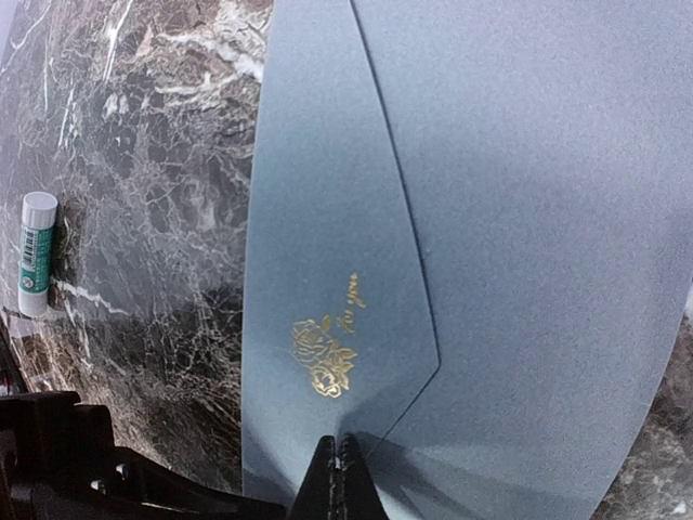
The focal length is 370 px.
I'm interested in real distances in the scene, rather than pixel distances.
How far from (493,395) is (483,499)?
0.032m

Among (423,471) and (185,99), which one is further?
(185,99)

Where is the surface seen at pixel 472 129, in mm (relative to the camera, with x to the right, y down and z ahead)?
(28, -27, 70)

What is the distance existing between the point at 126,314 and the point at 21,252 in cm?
11.8

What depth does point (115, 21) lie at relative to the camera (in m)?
0.142

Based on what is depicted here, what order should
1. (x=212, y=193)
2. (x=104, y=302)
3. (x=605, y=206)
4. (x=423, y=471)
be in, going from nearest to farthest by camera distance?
(x=605, y=206), (x=423, y=471), (x=212, y=193), (x=104, y=302)

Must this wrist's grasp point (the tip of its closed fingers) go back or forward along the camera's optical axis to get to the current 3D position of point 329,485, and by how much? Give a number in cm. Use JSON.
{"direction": "back", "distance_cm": 2.5}

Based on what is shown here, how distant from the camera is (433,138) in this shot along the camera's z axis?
0.243ft

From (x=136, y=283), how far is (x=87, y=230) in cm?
5.8

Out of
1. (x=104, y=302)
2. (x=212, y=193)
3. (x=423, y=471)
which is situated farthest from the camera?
(x=104, y=302)

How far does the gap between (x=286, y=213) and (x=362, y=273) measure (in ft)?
0.086

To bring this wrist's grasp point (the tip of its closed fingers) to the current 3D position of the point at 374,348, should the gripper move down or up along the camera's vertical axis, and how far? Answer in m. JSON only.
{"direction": "up", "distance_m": 0.031}

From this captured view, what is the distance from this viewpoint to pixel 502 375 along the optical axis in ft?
0.237

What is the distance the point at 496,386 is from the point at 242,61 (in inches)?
4.46

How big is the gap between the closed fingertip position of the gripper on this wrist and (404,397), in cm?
2.6

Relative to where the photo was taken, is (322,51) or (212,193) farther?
(212,193)

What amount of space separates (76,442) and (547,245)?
0.541ft

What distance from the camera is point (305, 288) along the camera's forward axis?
0.313 feet

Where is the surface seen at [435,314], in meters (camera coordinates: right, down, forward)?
(0.022, 0.012, 0.079)

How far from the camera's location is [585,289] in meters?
0.062

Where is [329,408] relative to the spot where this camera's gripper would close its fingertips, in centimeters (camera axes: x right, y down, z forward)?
(-0.2, -1.1, 0.3)

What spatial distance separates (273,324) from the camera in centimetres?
10.3

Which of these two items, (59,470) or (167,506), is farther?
(167,506)

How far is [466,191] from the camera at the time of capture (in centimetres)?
7.2

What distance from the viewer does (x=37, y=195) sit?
179mm

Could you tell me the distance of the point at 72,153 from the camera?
0.562ft

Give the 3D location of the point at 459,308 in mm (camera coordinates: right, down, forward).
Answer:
(26, 10, 76)
